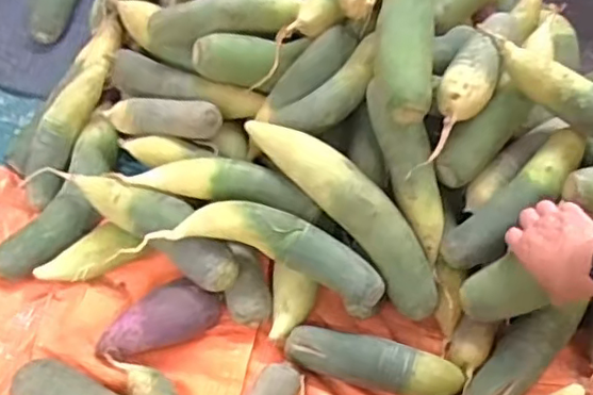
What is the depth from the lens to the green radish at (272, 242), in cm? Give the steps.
Edges: (184, 218), (385, 291)
Actual size across the line of sight ≈ 23.4 cm
Apparent size = sqrt((385 - 184)^2 + (291 - 218)^2) = 214 px
Focal length ≈ 650 px
Depth = focal length * actual size / apparent size = 650 * 23.4 / 214 = 71.1 cm
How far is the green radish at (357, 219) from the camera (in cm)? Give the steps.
Edges: (261, 121), (431, 316)
Actual size across the line of sight ≈ 28.8 cm
Apparent size = sqrt((431 - 261)^2 + (316 - 121)^2) = 259 px
Depth = focal length * actual size / apparent size = 650 * 28.8 / 259 = 72.3 cm
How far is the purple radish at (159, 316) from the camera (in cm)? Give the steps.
Edges: (98, 342), (222, 303)
Actual size across the line of sight ≈ 14.7 cm
Apparent size = sqrt((222 - 98)^2 + (342 - 303)^2) = 130 px
Depth = focal length * actual size / apparent size = 650 * 14.7 / 130 = 73.5 cm
